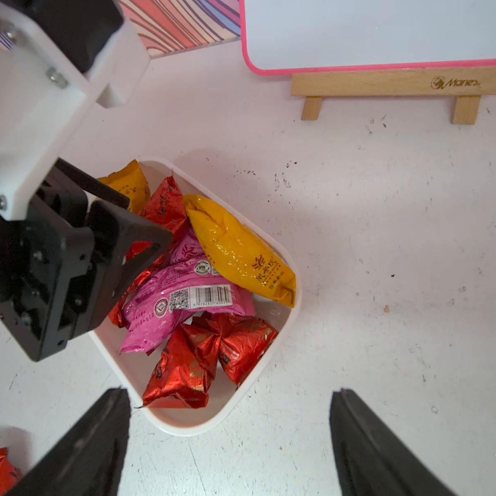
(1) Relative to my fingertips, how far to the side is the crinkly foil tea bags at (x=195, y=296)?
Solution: 4 cm left.
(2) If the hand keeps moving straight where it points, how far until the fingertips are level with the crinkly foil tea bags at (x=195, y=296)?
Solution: Roughly 13 cm.
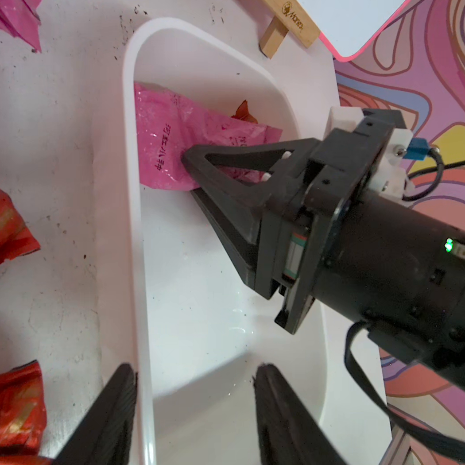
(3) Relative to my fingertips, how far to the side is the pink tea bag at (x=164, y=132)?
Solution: 2 cm left.
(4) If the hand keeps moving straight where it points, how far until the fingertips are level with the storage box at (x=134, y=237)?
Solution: Roughly 5 cm.
